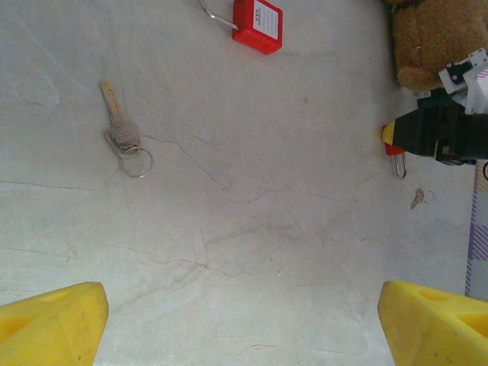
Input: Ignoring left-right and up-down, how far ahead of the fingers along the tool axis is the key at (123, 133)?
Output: Projected onto the approach axis, the distance from the fingertips to the key at (123, 133) comes to 13 centimetres.
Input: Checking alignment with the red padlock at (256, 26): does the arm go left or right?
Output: The lateral correction needed for the red padlock at (256, 26) is to the right.
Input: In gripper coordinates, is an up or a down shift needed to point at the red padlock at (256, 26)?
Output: In gripper coordinates, the vertical direction toward the red padlock at (256, 26) is up.
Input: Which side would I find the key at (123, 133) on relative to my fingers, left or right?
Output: The key at (123, 133) lies to the gripper's left.
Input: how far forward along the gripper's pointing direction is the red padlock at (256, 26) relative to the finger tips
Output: The fingertips would draw level with the red padlock at (256, 26) after a forward move of 23 centimetres.
